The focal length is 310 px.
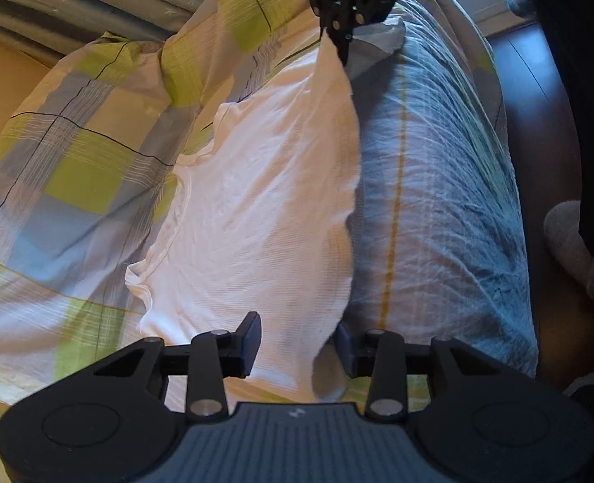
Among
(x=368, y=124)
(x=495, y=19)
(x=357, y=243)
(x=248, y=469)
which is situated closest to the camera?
(x=248, y=469)

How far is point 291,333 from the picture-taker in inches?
6.39

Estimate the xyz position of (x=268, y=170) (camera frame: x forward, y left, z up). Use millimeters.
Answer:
(259, 25, 60)

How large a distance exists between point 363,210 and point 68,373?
1.713 ft

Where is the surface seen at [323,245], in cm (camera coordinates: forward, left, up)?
(16.9, -1.5, -0.2)

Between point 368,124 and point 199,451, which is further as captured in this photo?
point 368,124

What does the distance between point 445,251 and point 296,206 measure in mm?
103

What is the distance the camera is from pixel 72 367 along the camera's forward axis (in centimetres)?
38.5

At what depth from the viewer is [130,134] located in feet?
1.919

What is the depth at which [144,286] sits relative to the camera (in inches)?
16.35

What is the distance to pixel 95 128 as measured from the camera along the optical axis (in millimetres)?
529

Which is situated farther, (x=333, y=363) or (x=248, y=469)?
(x=333, y=363)

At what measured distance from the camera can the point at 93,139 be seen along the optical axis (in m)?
0.522

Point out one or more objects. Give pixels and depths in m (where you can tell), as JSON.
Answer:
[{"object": "white T-shirt", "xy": [257, 211], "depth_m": 0.245}, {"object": "light sock", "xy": [567, 237]}]

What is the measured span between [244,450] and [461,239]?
0.532 feet

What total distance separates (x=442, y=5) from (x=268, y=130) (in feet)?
1.249

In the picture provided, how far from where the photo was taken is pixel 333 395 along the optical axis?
136mm

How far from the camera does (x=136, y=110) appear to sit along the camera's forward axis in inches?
23.69
